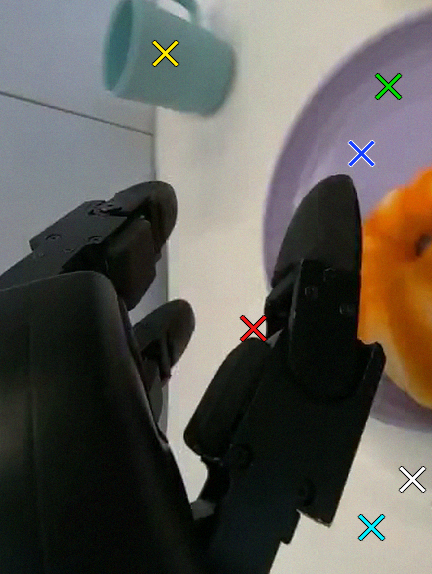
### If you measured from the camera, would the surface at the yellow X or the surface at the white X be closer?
The surface at the white X

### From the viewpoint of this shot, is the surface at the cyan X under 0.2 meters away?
No

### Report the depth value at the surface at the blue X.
0.244 meters

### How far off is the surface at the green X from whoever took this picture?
0.223 meters

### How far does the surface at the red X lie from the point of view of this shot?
0.330 meters

